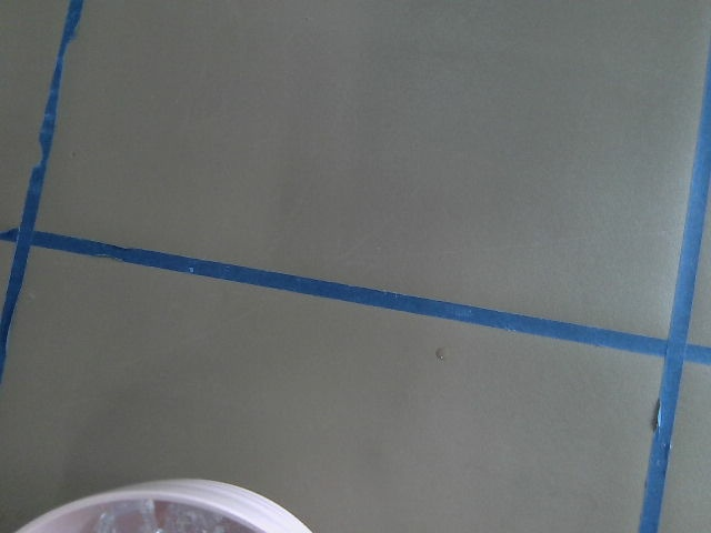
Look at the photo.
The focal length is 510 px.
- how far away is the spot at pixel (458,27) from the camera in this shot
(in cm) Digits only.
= 31.5
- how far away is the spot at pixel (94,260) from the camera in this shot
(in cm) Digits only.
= 32.4
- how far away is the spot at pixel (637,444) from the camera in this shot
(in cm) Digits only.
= 29.0
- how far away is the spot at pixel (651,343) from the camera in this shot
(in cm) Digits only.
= 29.3
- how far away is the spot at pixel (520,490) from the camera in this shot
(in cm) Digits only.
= 29.4
